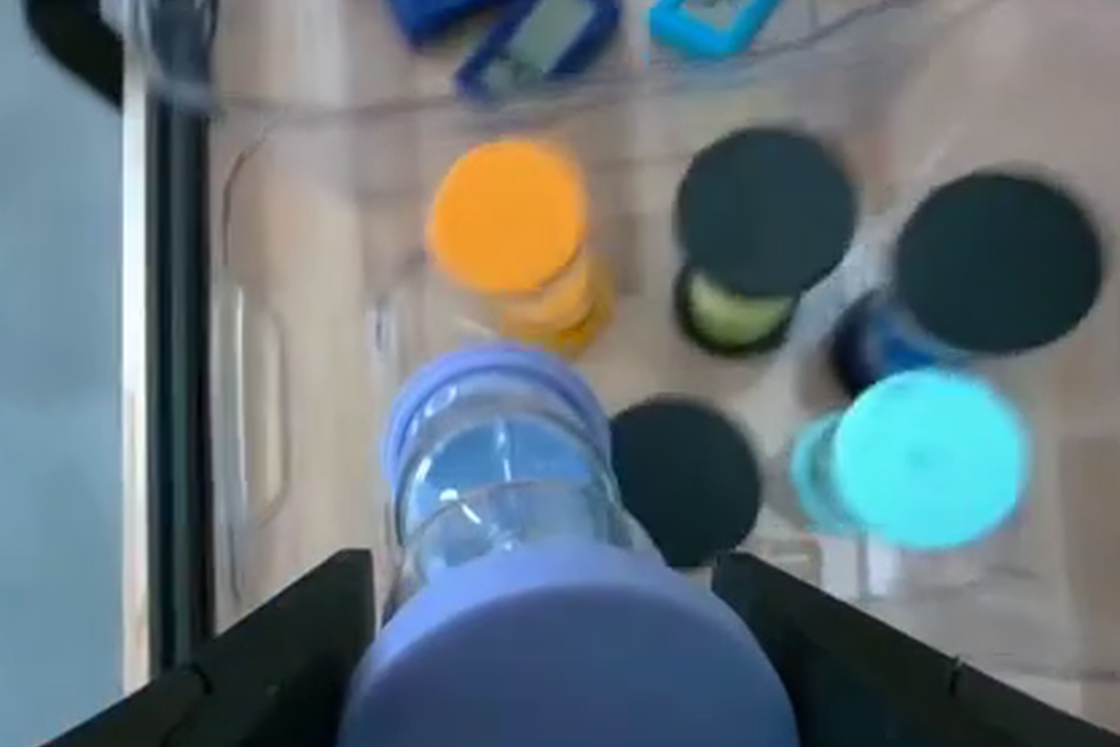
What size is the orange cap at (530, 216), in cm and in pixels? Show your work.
True span ≈ 4.4 cm
Endpoints: (431, 216), (586, 216)
Span in the image = 586 - 431 = 155 px
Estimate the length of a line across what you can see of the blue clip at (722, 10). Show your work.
True span ≈ 4.5 cm
Endpoints: (651, 10), (774, 10)
Span in the image = 774 - 651 = 123 px
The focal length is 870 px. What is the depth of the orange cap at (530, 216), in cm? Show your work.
Depth = focal length × true span / span in the image = 870 × 4.4 / 155 = 24.7 cm
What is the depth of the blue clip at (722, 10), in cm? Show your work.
Depth = focal length × true span / span in the image = 870 × 4.5 / 123 = 31.8 cm
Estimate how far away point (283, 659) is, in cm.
7.7
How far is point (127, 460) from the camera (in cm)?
37.2
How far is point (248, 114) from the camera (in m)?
0.378
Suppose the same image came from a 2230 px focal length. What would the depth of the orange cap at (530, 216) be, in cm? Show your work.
Depth = focal length × true span / span in the image = 2230 × 4.4 / 155 = 63.3 cm
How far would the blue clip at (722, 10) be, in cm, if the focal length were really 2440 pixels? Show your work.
Depth = focal length × true span / span in the image = 2440 × 4.5 / 123 = 89.3 cm
